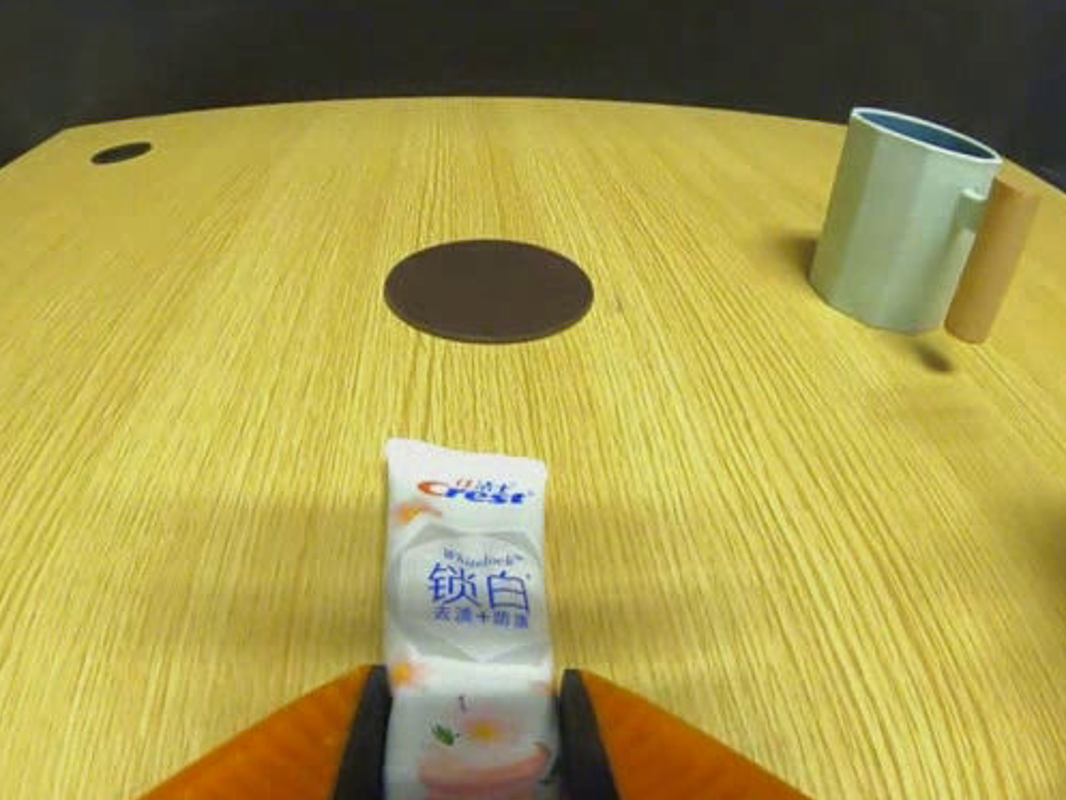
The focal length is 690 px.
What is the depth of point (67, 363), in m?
0.160
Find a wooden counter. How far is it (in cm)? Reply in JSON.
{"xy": [69, 500], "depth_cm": 12.9}
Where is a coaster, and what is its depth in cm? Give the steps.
Position in the image: (487, 292)
Edges: (382, 291), (593, 291)
Apparent size = 593 - 382 = 211 px
Actual size ≈ 5.8 cm
Distance from the camera = focal length × actual size / apparent size = 690 × 5.8 / 211 = 19.0 cm
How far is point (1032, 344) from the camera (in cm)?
18.2
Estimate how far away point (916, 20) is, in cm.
26.8
